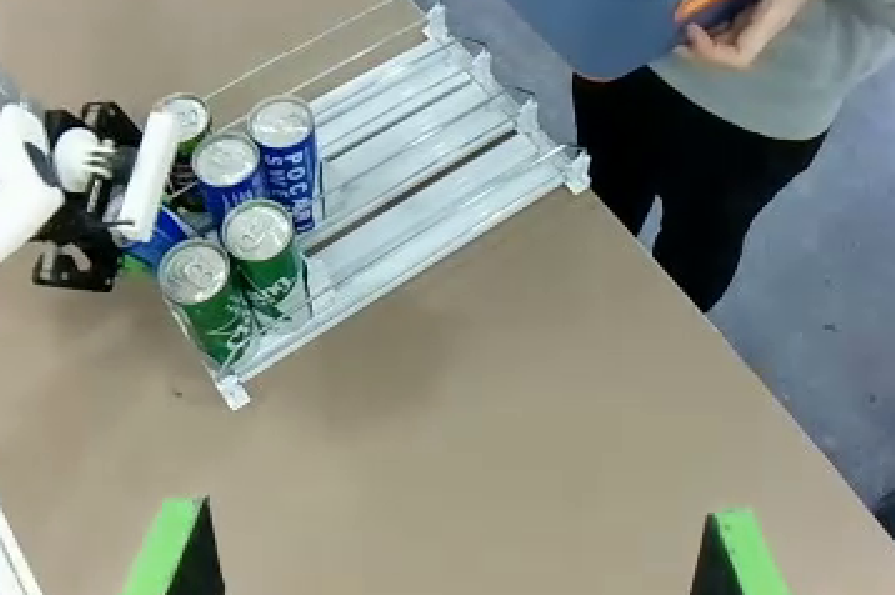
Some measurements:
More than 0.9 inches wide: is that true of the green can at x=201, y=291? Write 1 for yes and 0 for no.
1
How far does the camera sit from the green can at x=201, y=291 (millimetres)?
619 millimetres.
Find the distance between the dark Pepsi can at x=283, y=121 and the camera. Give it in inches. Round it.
27 inches.
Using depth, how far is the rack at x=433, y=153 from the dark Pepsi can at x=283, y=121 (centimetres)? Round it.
19 centimetres.
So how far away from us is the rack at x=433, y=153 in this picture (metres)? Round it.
0.83 metres.
